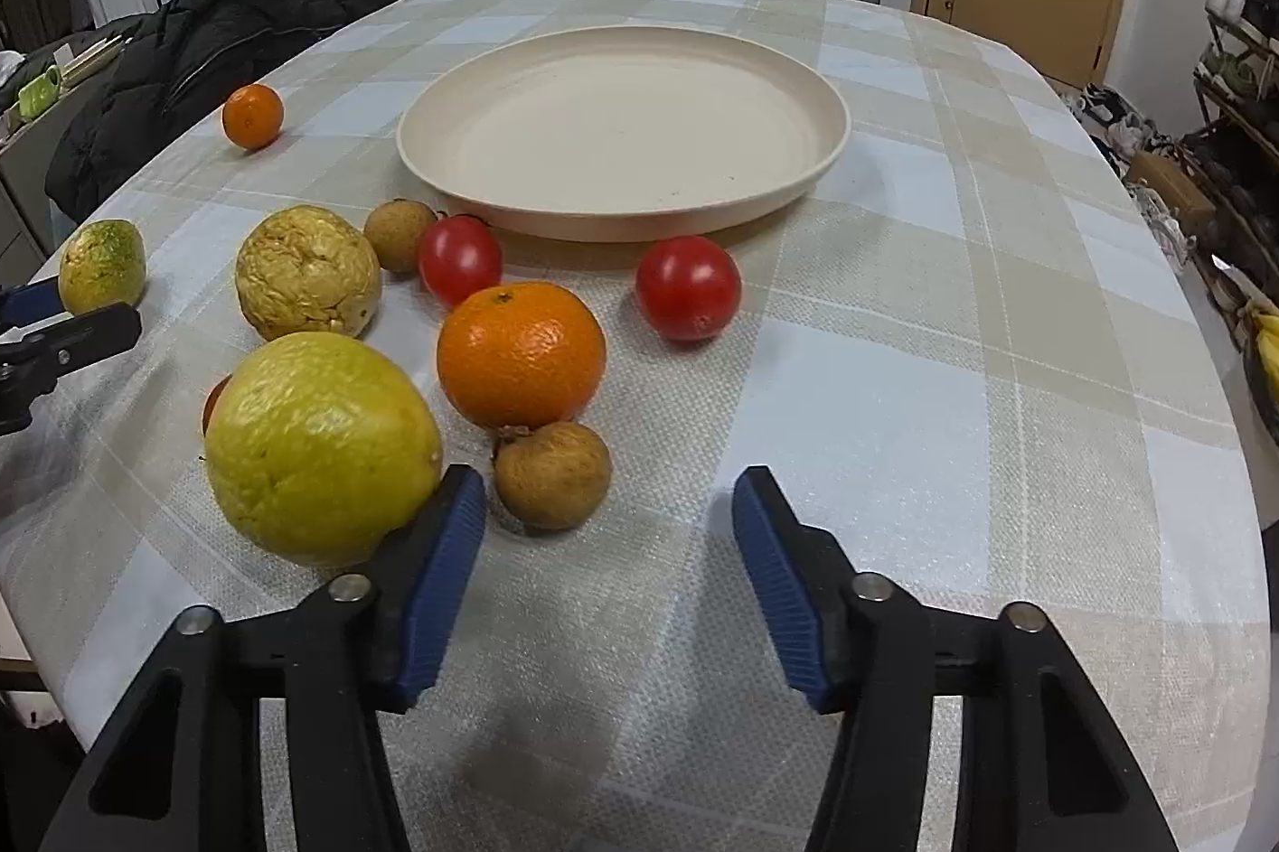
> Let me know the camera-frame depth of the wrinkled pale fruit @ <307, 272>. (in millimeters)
143 mm.
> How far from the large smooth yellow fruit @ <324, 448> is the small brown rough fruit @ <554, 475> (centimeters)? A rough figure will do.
5 cm.
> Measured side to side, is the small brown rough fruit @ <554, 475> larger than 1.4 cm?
Yep.
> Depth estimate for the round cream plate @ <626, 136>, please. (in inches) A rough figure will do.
10 in.
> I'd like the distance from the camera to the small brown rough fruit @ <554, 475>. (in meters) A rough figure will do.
0.11 m.
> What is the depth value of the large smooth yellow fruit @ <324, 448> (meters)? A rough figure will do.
0.09 m.
